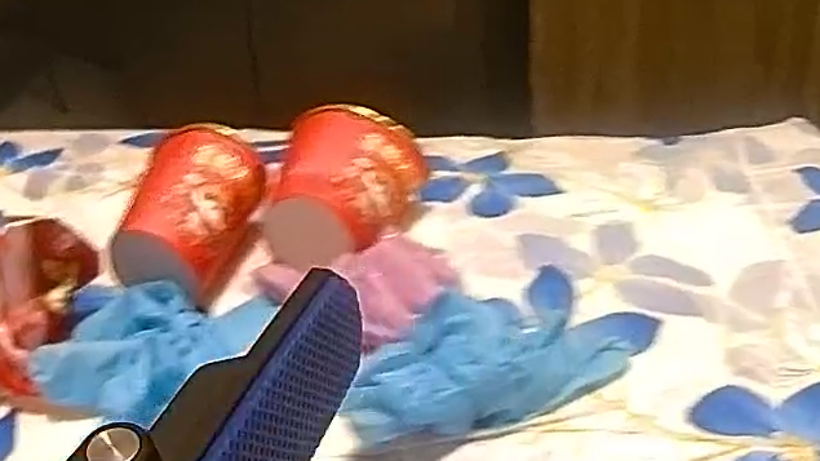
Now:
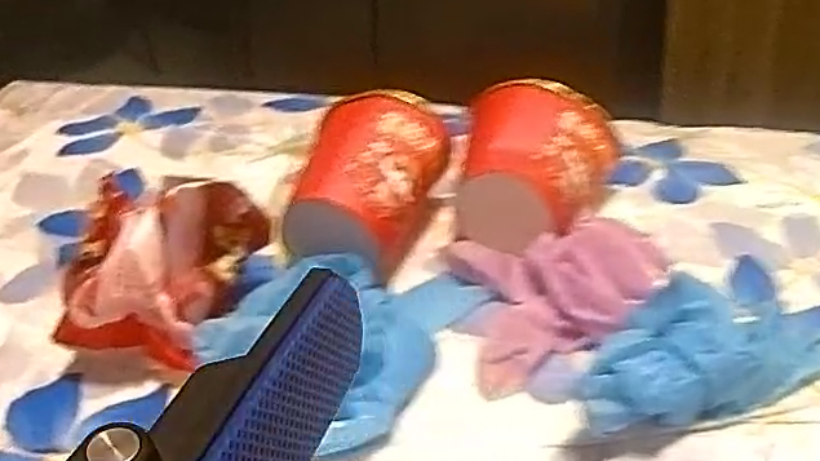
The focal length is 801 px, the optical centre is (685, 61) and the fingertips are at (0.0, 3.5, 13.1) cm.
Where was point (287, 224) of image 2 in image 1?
[114, 255]
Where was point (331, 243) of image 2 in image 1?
[151, 271]
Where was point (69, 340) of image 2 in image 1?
out of view
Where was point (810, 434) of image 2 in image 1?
[585, 442]
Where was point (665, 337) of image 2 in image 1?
[434, 350]
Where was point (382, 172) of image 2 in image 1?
[194, 202]
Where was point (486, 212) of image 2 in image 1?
[292, 236]
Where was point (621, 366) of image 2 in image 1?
[382, 378]
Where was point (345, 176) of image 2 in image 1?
[160, 207]
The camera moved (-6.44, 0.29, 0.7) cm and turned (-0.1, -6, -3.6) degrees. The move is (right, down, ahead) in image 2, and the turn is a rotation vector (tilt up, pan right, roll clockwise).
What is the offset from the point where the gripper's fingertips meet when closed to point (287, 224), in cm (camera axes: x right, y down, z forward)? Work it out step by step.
Match in image 1: (114, 255)
Lens distortion: too large to triangulate
Depth by eye ≈ 31.2 cm
Right of the camera ≈ -17.3 cm
Down from the camera ≈ 7.1 cm
Offset = (right, down, depth) − fingertips = (-17.3, 7.1, 31.2) − (0.0, 3.5, 13.1) = (-17.3, 3.6, 18.1) cm
Would the fingertips close on that exact spot? no
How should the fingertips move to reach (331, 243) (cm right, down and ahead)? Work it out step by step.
Match in image 1: (151, 271)
Lens distortion: too large to triangulate
Depth by eye ≈ 31.3 cm
Right of the camera ≈ -15.2 cm
Down from the camera ≈ 7.8 cm
Offset = (right, down, depth) − fingertips = (-15.2, 7.8, 31.3) − (0.0, 3.5, 13.1) = (-15.2, 4.3, 18.2) cm
Would the fingertips close on that exact spot? no
